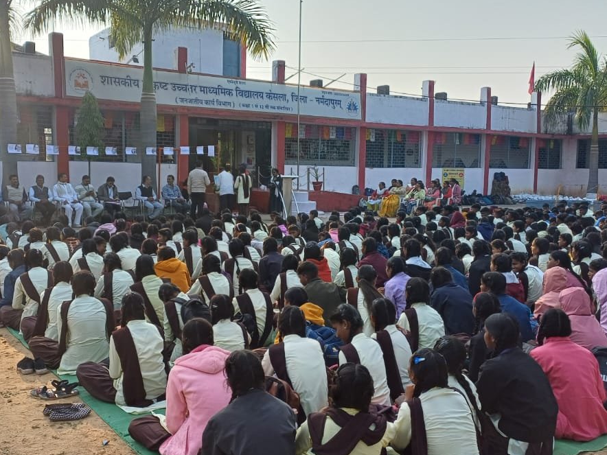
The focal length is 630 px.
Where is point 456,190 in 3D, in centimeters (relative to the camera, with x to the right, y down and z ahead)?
(534, -130, 2272)

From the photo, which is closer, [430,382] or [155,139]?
[430,382]

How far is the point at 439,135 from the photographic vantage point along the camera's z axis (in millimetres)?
27778

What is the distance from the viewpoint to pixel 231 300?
5781 millimetres

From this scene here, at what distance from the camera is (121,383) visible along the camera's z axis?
479cm

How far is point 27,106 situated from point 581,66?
2156 centimetres

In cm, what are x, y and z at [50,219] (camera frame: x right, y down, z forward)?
(-587, -18, 1424)

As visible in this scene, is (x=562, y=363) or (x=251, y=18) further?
(x=251, y=18)

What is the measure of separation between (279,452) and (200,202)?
14.0 meters

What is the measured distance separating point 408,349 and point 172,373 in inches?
69.7

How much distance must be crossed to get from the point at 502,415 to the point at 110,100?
15.2 metres

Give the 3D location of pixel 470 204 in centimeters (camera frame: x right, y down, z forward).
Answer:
(583, -80, 2276)

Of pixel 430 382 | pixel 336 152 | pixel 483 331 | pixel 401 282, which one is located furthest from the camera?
pixel 336 152

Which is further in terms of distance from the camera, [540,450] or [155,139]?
[155,139]

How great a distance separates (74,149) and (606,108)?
23.0 m

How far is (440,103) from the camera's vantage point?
2730 centimetres

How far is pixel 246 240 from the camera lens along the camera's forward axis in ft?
29.0

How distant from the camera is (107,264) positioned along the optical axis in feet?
21.6

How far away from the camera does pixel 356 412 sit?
10.4 ft

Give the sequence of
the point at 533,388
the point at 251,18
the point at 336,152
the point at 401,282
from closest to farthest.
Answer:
the point at 533,388
the point at 401,282
the point at 251,18
the point at 336,152

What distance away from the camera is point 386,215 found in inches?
836

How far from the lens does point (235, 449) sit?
3051mm

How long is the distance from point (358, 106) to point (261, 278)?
17.7 metres
